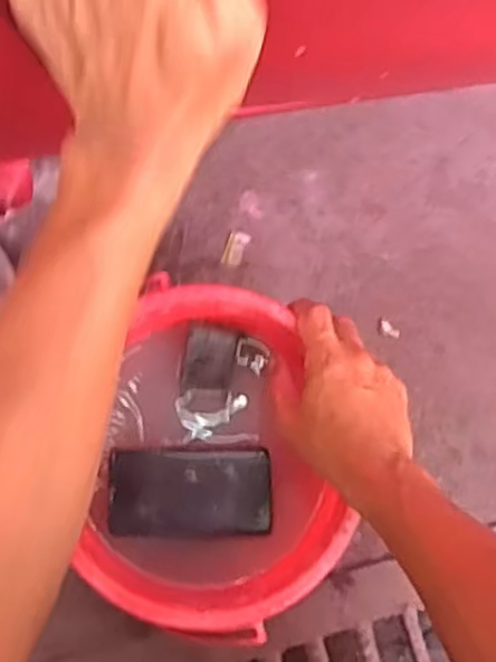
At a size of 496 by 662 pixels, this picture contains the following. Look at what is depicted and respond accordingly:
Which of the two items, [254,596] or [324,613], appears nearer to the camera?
[254,596]

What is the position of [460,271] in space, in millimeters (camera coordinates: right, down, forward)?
(235, -68, 868)

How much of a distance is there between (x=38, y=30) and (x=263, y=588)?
0.430 m

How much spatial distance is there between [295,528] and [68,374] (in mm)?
348

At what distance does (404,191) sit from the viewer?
0.882m

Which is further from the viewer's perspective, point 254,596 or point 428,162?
point 428,162

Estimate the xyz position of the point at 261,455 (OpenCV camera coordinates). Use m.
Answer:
(0.011, 0.100, 0.639)

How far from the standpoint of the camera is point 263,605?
22.47 inches

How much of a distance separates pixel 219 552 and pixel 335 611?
22.7 cm

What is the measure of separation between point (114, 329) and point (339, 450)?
0.833 feet

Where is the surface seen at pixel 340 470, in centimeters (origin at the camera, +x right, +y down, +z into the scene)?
(6.3, 9.5, 54.8)

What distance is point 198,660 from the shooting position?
76.3cm

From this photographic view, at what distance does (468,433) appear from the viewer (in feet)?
2.737

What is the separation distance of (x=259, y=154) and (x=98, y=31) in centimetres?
57.4

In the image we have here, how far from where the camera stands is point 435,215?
0.878 metres

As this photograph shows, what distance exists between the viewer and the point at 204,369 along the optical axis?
64.7cm

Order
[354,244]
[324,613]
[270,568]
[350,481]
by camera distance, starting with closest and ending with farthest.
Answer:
[350,481]
[270,568]
[324,613]
[354,244]

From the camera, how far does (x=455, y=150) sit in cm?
89.3

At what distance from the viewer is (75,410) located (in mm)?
331

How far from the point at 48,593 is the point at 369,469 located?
0.852 feet

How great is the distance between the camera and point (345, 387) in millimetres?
560

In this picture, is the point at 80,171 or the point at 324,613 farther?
the point at 324,613

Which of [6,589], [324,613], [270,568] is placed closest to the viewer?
[6,589]
